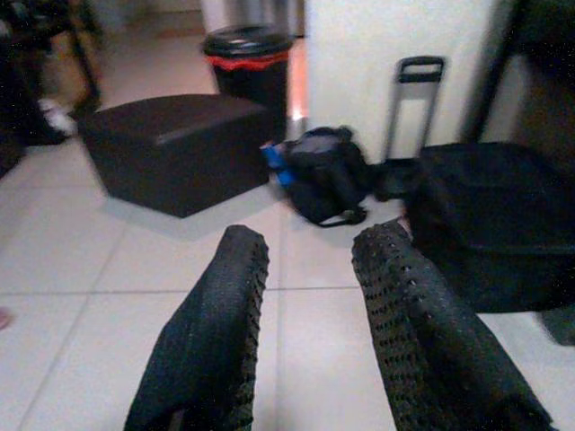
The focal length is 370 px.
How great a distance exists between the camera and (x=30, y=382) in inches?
33.61

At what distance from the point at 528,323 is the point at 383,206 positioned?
534mm

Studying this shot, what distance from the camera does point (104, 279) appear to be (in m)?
1.058

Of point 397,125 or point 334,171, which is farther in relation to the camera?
point 397,125

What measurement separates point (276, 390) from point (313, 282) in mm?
303

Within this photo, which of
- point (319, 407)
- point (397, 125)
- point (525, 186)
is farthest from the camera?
point (397, 125)

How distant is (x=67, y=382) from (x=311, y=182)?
801 millimetres

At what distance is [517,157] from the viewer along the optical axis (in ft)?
3.354

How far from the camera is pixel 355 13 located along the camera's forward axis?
3.472 feet

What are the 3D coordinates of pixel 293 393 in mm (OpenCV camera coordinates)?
(15, 402, 804)

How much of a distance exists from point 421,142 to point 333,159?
0.441 metres

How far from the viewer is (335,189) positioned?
3.485ft

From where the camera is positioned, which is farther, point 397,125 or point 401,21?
point 397,125

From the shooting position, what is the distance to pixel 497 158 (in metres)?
1.028

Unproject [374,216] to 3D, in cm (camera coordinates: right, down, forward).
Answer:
(29.0, 1.8, 121.3)

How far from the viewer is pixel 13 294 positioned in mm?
1037

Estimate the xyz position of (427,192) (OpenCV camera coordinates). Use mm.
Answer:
(377, -51, 977)

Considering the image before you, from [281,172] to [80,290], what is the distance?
66.9cm

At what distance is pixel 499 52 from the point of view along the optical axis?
3.358 feet

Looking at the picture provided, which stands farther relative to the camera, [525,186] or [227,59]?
[227,59]

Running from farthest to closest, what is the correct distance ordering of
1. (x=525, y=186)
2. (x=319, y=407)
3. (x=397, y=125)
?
(x=397, y=125) → (x=525, y=186) → (x=319, y=407)

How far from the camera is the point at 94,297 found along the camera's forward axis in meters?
1.015

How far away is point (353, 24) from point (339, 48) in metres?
0.076
